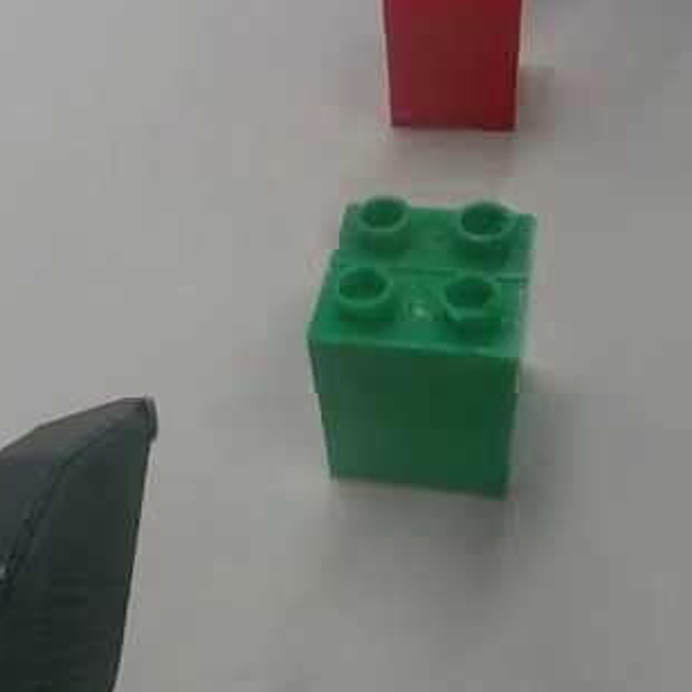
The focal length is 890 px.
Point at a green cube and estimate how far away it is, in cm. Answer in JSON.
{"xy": [416, 329], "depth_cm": 12.7}
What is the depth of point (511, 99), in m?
0.209
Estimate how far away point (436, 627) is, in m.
0.129
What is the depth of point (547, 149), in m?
0.206
